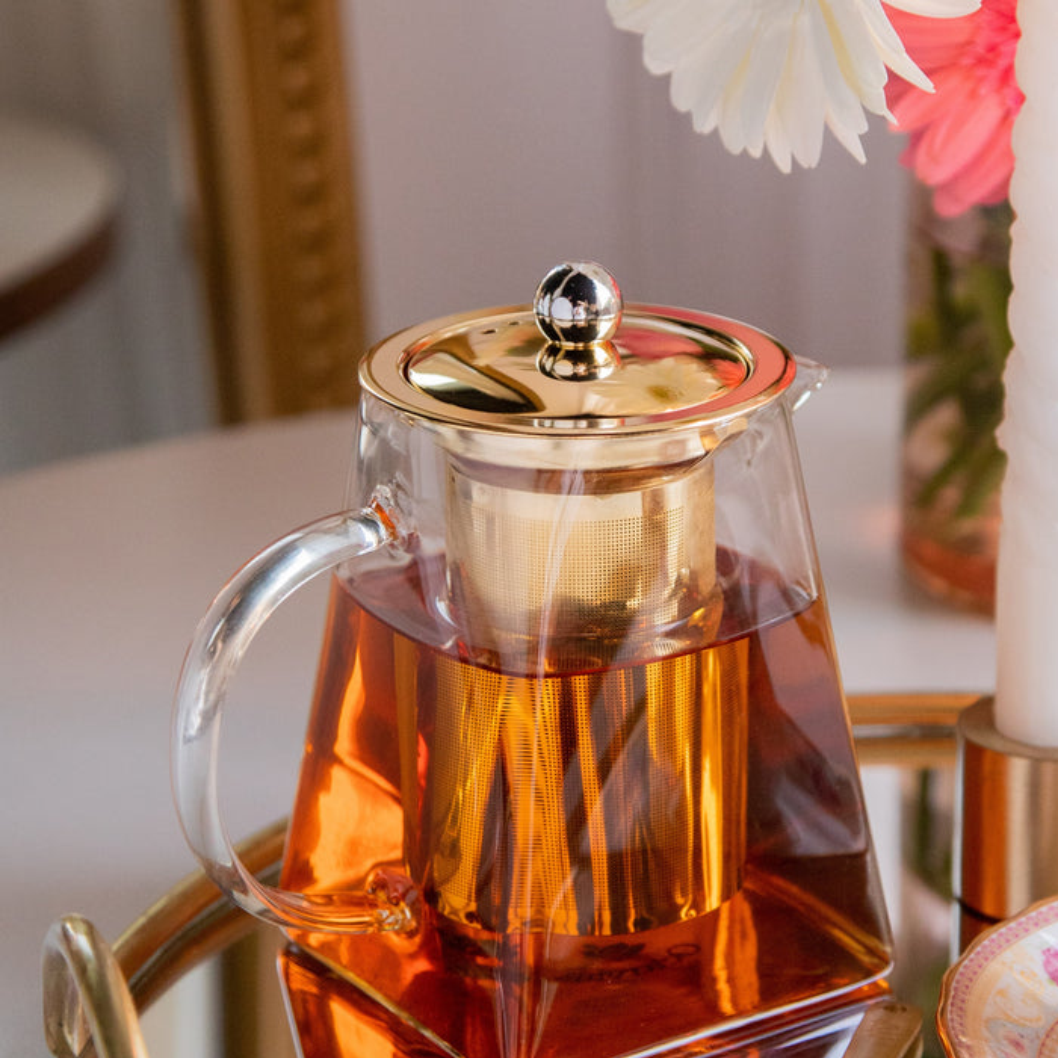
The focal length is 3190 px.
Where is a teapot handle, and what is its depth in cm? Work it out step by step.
Pixel: (209, 711)
Opposite edges: (257, 916), (275, 541)
Size in pixels = √((275 − 257)² + (916 − 541)²) = 375 px
Real size ≈ 7.3 cm
Depth = focal length × real size ÷ size in pixels = 3190 × 7.3 ÷ 375 = 62.1 cm
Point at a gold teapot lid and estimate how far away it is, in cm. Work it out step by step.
Pixel: (581, 372)
Opposite edges: (360, 369), (792, 375)
Size in pixels = √((792 − 360)² + (375 − 369)²) = 432 px
Real size ≈ 8.2 cm
Depth = focal length × real size ÷ size in pixels = 3190 × 8.2 ÷ 432 = 60.6 cm
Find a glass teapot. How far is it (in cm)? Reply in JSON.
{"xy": [566, 699], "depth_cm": 60.3}
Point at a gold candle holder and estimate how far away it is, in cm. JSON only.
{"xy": [1034, 816], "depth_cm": 67.5}
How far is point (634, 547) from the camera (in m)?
0.604
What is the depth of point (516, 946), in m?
0.614
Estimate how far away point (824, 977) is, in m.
0.653
